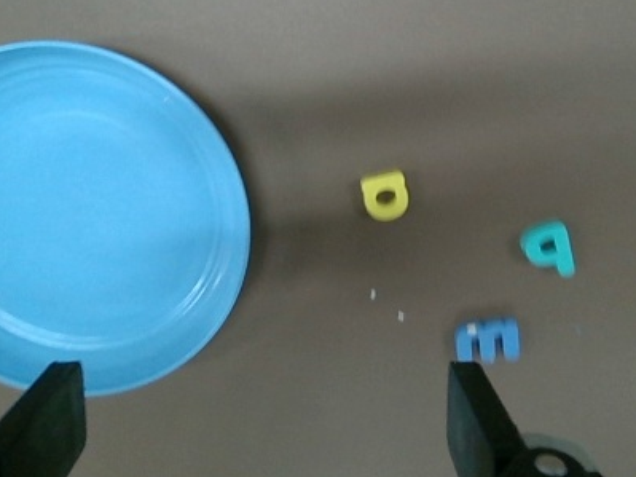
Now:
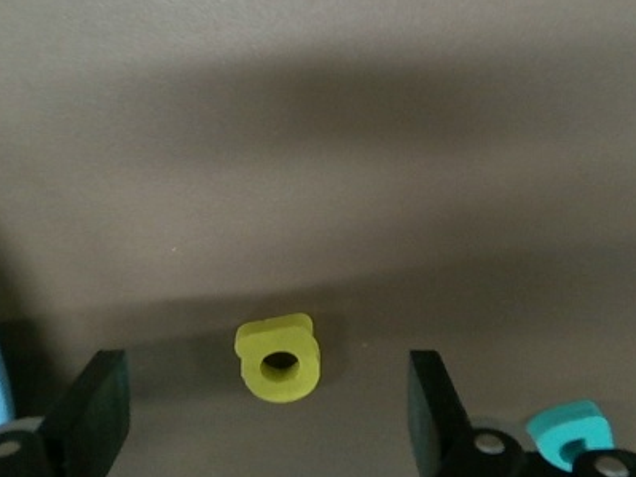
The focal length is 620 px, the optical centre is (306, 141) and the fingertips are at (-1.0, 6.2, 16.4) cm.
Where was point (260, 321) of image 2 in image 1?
[375, 173]
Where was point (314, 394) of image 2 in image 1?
[404, 216]
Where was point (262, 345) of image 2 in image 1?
[376, 186]
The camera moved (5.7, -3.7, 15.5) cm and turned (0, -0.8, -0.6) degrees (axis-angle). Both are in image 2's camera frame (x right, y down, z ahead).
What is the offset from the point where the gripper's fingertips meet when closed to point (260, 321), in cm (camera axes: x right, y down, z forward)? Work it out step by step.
Match in image 1: (375, 173)
Lens distortion: small
Without the rotation = (375, 173) rotated by (0, 0.8, 0.6) degrees = (383, 174)
Shift in y = 174 - 321 = -147 px
Pixels from centre = 174 - 141 = 33 px
Depth = (focal length * move down - pixels from centre * move ahead) / shift = (620 * (-3.7) - 33 * 15.5) / (-147) = (-2294 - 511.5) / (-147) = -2805.5 / (-147) = 19.1 cm
Right of the camera = (x - centre x) * depth / focal length = (260 - 306) * 19.1 / 620 = -1.4 cm
Down from the camera = (y - centre y) * depth / focal length = (321 - 141) * 19.1 / 620 = 5.5 cm
Offset = (right, down, depth) - fingertips = (-1.4, 5.5, 19.1) - (-1.0, 6.2, 16.4) = (-0.4, -0.7, 2.7) cm
Would the fingertips close on that exact spot? no
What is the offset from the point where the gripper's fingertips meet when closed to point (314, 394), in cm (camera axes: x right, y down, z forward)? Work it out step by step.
Match in image 1: (404, 216)
Lens distortion: small
Without the rotation = (404, 216) rotated by (0, 0.8, 0.6) degrees = (412, 217)
Shift in y = 217 - 394 = -177 px
Pixels from centre = 217 - 141 = 76 px
Depth = (focal length * move down - pixels from centre * move ahead) / shift = (620 * (-3.7) - 76 * 15.5) / (-177) = (-2294 - 1178) / (-177) = -3472 / (-177) = 19.6 cm
Right of the camera = (x - centre x) * depth / focal length = (314 - 306) * 19.6 / 620 = 0.3 cm
Down from the camera = (y - centre y) * depth / focal length = (394 - 141) * 19.6 / 620 = 8.0 cm
Offset = (right, down, depth) - fingertips = (0.3, 8.0, 19.6) - (-1.0, 6.2, 16.4) = (1.3, 1.8, 3.2) cm
Would the fingertips close on that exact spot? no
